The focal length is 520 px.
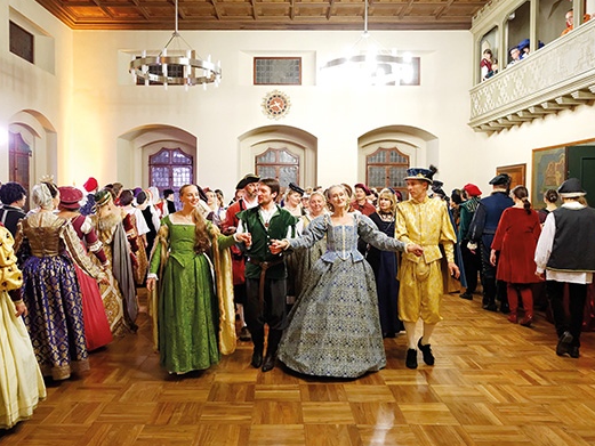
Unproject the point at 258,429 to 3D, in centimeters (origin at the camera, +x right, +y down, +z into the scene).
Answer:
(-23, 124, 313)

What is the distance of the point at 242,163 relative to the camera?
13.0 meters

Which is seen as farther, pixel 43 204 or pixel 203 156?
pixel 203 156

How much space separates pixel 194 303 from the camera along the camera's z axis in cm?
398

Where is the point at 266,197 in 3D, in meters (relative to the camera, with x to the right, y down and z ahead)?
(-0.25, -0.20, 4.17)

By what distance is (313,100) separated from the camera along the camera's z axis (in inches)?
466

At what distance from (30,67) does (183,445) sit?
355 inches

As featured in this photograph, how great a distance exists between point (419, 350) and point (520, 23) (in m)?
8.65

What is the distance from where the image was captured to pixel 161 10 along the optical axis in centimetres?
1110

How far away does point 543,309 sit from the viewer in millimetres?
6716

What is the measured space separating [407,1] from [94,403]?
9.89 m

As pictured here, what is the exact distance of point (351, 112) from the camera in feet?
38.9

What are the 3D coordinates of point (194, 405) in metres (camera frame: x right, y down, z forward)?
(-0.69, 1.22, 3.49)

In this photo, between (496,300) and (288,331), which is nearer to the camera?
(288,331)

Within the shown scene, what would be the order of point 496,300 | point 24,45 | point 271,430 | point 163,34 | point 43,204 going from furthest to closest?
1. point 163,34
2. point 24,45
3. point 496,300
4. point 43,204
5. point 271,430

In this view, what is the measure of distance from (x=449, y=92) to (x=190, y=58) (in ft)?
21.1

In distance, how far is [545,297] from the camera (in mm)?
6556

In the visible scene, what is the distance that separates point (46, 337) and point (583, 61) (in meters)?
7.35

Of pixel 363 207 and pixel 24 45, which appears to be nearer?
pixel 363 207

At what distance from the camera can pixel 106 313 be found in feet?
16.5

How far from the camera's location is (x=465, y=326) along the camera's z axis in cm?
569

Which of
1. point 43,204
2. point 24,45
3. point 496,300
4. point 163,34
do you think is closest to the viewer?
point 43,204

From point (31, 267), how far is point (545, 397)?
3.74m
